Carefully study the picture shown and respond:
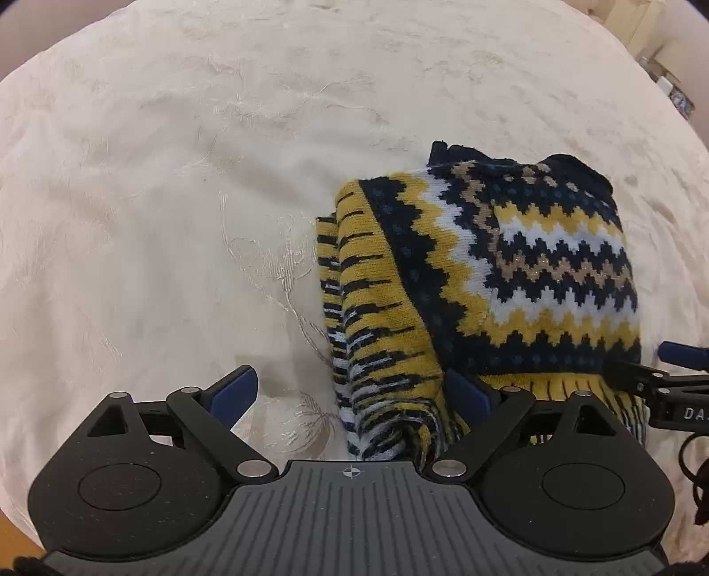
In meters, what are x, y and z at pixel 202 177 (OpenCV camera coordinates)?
(-0.110, -0.088, 0.212)

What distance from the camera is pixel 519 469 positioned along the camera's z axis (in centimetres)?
5.6

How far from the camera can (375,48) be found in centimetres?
30.6

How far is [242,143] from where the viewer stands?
8.97 inches

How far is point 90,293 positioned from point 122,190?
0.280 feet

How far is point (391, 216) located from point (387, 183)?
0.86 inches

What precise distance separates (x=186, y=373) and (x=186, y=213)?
0.11 m

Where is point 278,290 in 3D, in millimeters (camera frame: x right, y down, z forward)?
(-41, -4, 181)

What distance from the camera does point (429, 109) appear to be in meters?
0.26

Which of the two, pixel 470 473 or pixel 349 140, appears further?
pixel 349 140

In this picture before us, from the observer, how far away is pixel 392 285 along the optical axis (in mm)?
145

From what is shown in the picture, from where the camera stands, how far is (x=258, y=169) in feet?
0.72

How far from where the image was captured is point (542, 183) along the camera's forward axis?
17.3 cm

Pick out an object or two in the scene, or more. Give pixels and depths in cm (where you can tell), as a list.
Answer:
- cream embroidered cloth (177, 199): 20.0 cm
- small knitted sweater (523, 265)

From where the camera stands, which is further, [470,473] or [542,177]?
[542,177]

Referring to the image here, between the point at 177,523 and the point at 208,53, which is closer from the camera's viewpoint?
the point at 177,523

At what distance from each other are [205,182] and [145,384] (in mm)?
145

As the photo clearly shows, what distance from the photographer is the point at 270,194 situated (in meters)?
0.21
